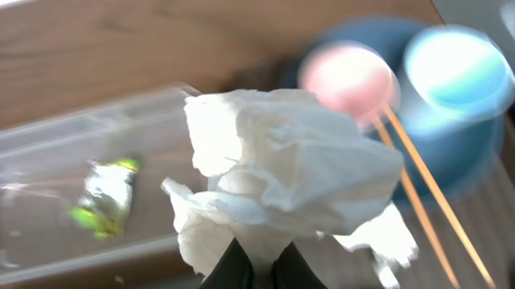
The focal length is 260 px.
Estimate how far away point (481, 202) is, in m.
0.261
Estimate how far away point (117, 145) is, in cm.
31.6
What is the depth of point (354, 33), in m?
0.292
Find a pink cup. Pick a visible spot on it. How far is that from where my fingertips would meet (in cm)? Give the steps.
Where the fingertips would meet: at (256, 237), depth ≈ 9.5 cm
Pink cup: at (346, 73), depth ≈ 23.2 cm
Forward = object depth - fingertip depth = 23.2 - 9.5 = 13.7 cm
Right of the fingertips ≈ 7.8 cm
Down from the fingertips ≈ -9.8 cm
Distance = sqrt(forward^2 + right^2 + down^2) = sqrt(13.7^2 + 7.8^2 + (-9.8)^2) = 18.6 cm
